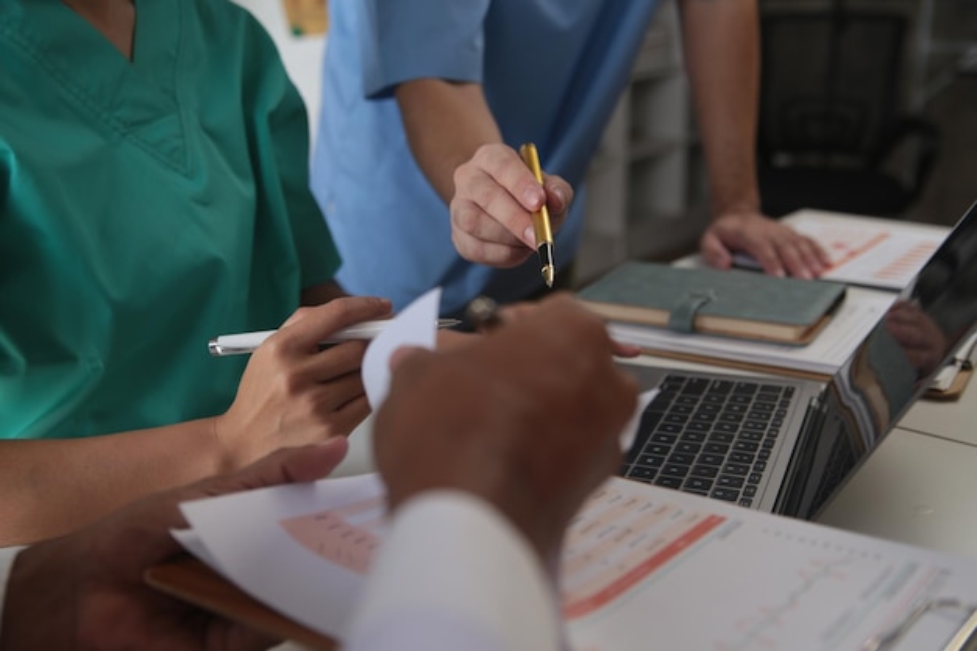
Let me know whether the laptop keyboard at (709, 436) is farther from the camera than 50 cm. (Y/N)
Y.

Let me know whether the white pen at (336, 337) is farther from the camera than 60 cm. (Y/N)
Y.

Let me know whether pixel (687, 425) is farther from the camera than 60 cm. (Y/N)
Y.

